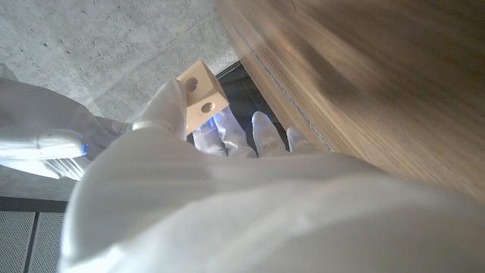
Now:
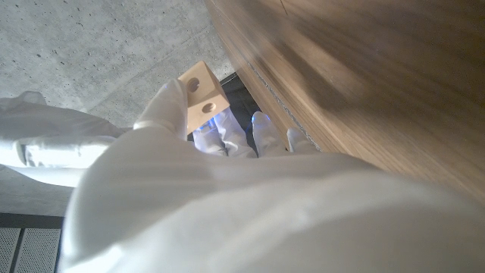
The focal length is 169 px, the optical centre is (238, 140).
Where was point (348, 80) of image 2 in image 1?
[351, 75]
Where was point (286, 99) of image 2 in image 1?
[291, 90]
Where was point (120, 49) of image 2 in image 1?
[124, 38]
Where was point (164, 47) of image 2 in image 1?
[167, 35]
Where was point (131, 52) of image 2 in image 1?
[135, 41]
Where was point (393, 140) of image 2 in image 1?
[390, 131]
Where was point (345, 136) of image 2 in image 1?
[347, 127]
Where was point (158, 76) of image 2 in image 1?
[162, 65]
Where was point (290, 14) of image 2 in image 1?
[298, 9]
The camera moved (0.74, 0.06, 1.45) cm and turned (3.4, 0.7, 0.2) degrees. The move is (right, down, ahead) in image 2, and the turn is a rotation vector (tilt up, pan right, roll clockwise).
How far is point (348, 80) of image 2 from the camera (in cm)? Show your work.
Match in image 1: (351, 75)
Lens distortion: small
With the camera's turn undone = (351, 75) rotated by (-3.4, -0.7, -0.2) degrees = (346, 86)
Disparity in y = 86 - 80 = 6 px, too small to triangulate
Estimated depth ≈ 13.7 cm
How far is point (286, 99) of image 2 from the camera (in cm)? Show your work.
Match in image 1: (291, 90)
Lens distortion: small
With the camera's turn undone = (291, 90) rotated by (-3.4, -0.7, -0.2) degrees = (288, 101)
Disparity in x = 288 - 286 = 2 px, too small to triangulate
Estimated depth ≈ 31.5 cm
